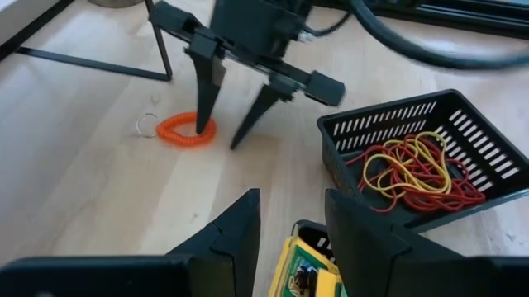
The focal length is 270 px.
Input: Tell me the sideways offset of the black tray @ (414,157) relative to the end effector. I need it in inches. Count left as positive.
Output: -5.3
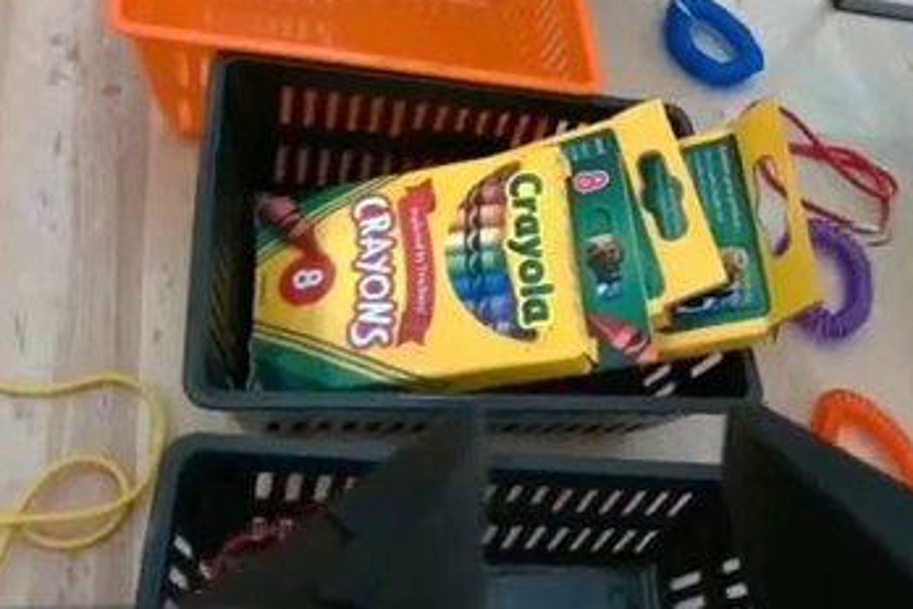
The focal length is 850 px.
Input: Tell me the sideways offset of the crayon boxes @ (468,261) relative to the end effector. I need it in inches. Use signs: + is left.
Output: +1.0
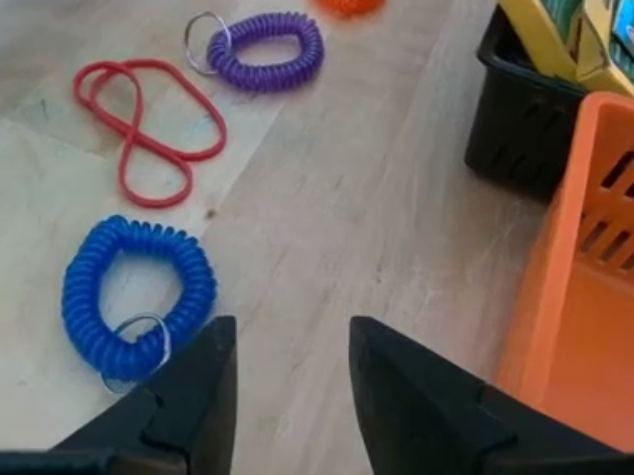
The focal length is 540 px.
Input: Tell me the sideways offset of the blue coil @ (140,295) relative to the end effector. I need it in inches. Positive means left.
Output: +1.6
